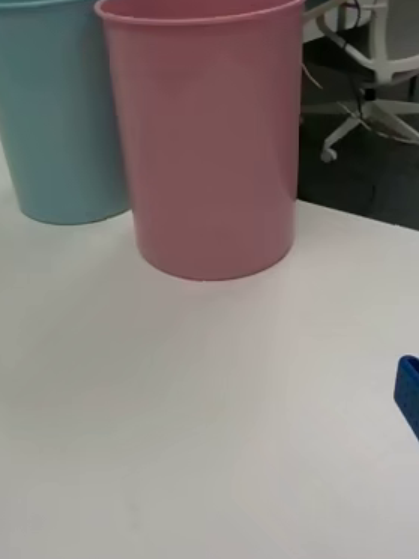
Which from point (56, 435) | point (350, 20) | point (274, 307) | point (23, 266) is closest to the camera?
point (56, 435)

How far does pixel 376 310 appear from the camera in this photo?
1.556 feet

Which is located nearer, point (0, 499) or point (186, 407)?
point (0, 499)

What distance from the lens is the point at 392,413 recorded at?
15.55 inches

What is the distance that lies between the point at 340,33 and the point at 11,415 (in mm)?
2333

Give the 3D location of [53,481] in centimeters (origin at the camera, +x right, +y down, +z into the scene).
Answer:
(-9.4, 12.0, 36.3)

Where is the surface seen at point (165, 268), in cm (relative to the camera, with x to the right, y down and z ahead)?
(-3.9, -1.1, 52.2)

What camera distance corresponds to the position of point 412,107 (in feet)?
8.952

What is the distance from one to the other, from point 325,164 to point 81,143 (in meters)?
2.114

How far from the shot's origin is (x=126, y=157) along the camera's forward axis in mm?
484

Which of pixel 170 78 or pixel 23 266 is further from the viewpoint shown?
pixel 23 266

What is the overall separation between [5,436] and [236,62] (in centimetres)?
29.4

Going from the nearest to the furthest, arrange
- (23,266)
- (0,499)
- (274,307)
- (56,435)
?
(0,499) → (56,435) → (274,307) → (23,266)

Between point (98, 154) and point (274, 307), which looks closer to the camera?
point (274, 307)

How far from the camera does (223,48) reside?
386mm

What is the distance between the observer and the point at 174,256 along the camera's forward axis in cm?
50.7

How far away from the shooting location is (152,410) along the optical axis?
0.403 meters

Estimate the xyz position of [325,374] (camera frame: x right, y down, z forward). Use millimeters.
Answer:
(79, 65, 423)

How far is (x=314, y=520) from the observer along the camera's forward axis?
34.0cm

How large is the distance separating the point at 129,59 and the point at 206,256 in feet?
0.565

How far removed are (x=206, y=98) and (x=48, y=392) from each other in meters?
0.235

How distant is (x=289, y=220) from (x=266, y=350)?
0.132 m

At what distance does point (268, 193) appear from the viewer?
47.4 cm
